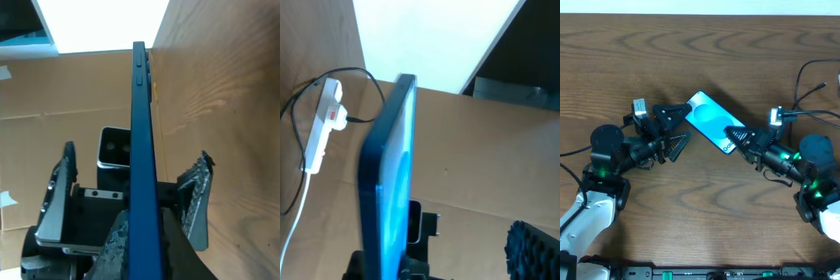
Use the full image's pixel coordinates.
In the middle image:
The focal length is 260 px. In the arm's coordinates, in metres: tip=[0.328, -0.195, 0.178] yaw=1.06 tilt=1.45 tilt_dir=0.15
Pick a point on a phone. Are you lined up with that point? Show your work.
Phone: at (386, 174)
Going straight down, the gripper lands at: (379, 234)
Offset right in the image ≈ 0.021 m
Offset up in the image ≈ 0.012 m
Image right, in the arm's axes = (cos(yaw), sin(yaw)) = (cos(1.06), sin(1.06)) = (0.489, 0.872)
Image up, in the arm's axes = (-sin(yaw), cos(yaw)) = (-0.872, 0.489)
Move = offset right · image right + offset up · image up = 0.021 · (0.489, 0.872) + 0.012 · (-0.872, 0.489) = (0.000, 0.024) m
Target = tip + move = (0.328, -0.195) + (0.000, 0.024) = (0.328, -0.171) m
Distance to move = √(0.000² + 0.024²) = 0.024 m
Lined up (within 0.02 m)? 0.024 ≥ 0.02, so no
